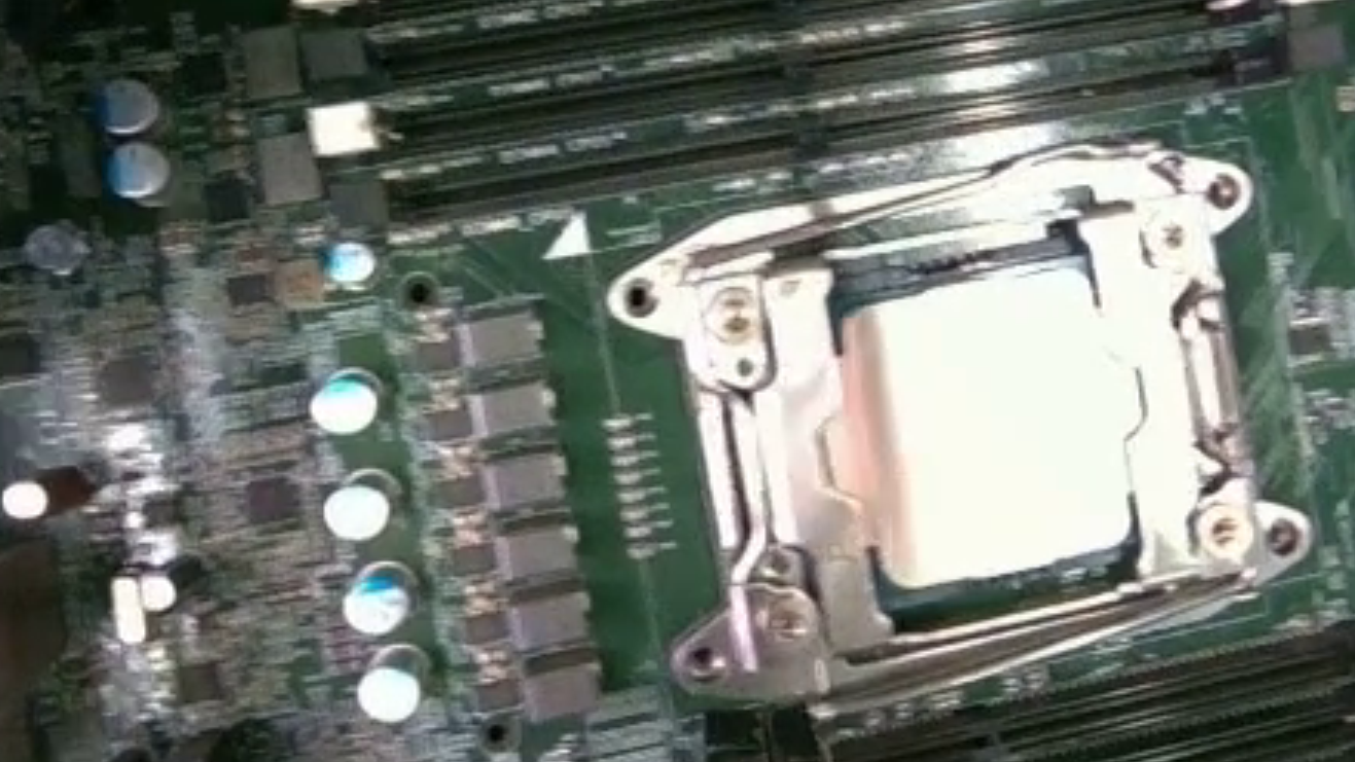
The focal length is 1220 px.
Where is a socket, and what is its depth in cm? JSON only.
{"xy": [757, 541], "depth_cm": 18.0}
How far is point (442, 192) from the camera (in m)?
0.179
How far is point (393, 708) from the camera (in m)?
0.170
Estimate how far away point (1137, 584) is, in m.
0.186
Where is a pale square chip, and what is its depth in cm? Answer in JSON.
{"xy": [989, 421], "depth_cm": 18.1}
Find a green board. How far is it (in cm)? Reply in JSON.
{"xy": [263, 405], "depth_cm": 17.7}
